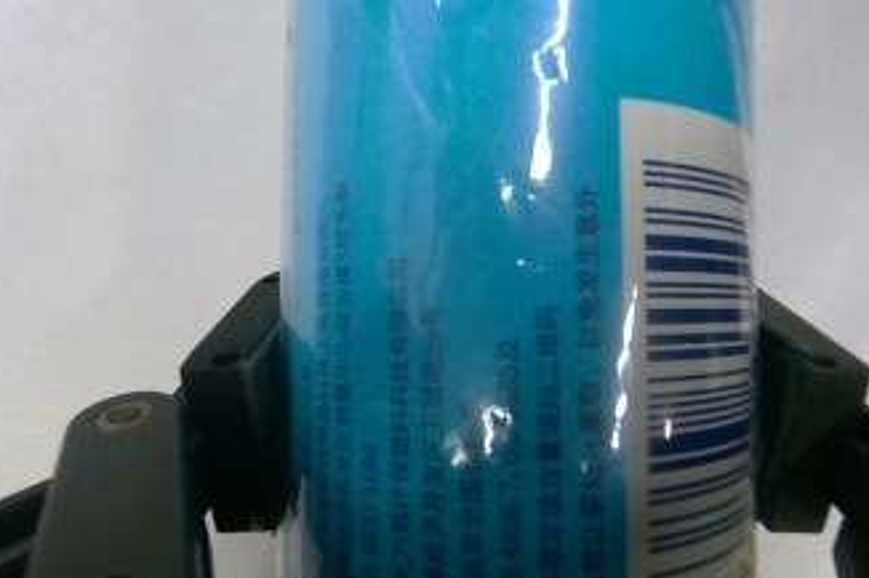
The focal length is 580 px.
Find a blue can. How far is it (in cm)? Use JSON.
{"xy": [521, 294], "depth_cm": 6.1}
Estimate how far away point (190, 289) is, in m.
0.122
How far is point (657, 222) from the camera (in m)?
0.064
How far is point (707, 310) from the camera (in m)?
0.068
